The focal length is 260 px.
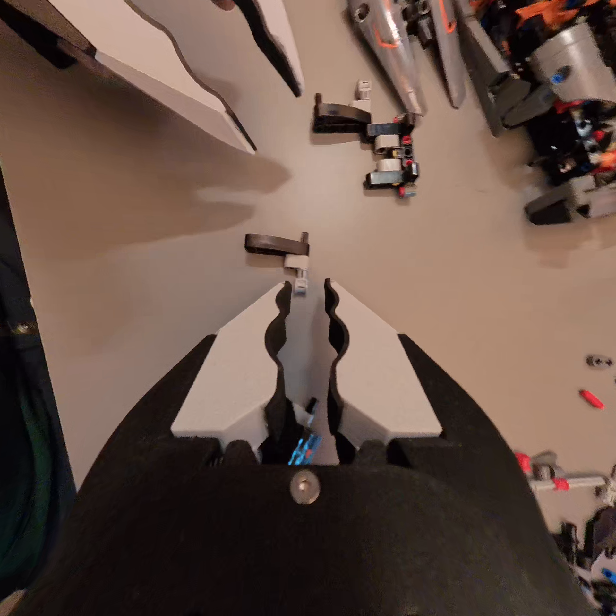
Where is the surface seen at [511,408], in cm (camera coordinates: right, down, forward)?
(13.5, 6.7, 17.1)

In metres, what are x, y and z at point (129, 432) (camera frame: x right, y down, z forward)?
(-0.043, 0.030, 0.062)

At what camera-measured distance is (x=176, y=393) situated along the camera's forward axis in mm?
72

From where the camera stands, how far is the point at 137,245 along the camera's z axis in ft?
0.531

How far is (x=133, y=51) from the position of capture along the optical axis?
9.5 centimetres

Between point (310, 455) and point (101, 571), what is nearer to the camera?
point (101, 571)

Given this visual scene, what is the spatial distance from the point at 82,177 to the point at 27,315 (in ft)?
0.401

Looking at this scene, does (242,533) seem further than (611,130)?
No

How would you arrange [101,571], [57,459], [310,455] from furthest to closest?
[57,459]
[310,455]
[101,571]

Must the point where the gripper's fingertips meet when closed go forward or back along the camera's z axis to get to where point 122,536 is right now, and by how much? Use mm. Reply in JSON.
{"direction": "back", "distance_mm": 109}

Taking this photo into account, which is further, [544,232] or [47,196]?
[544,232]

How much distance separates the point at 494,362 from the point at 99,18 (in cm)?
25.2

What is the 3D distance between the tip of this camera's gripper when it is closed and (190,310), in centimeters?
7.6

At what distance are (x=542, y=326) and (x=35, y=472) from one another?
38.5cm

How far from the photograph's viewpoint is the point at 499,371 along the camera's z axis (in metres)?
0.172

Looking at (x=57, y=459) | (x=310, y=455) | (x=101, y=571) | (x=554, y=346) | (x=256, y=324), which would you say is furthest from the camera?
(x=57, y=459)

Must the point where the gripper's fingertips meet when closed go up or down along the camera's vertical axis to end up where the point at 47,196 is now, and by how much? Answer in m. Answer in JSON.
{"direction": "up", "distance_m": 0.054}

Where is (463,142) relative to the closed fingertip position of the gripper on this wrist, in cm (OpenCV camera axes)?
(10.8, -10.0, 2.7)

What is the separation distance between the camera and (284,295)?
0.396 ft

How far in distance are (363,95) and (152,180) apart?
0.148 metres

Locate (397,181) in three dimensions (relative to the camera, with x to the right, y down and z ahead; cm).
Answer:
(5.7, -8.1, 16.6)

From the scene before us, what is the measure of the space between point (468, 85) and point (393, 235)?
122 mm

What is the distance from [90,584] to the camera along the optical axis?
0.038 meters

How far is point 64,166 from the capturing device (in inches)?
6.34

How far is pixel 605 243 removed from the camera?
7.17 inches

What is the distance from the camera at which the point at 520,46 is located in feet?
0.554

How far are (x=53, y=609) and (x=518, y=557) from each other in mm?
71
